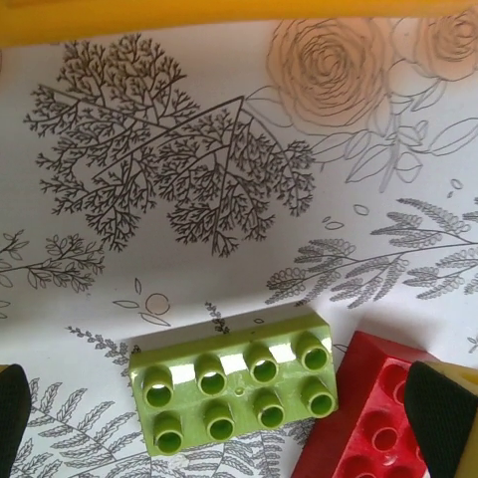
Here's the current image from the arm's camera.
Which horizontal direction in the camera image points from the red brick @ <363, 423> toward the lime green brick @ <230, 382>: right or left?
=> left
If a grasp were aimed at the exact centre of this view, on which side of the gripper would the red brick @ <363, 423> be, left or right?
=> right
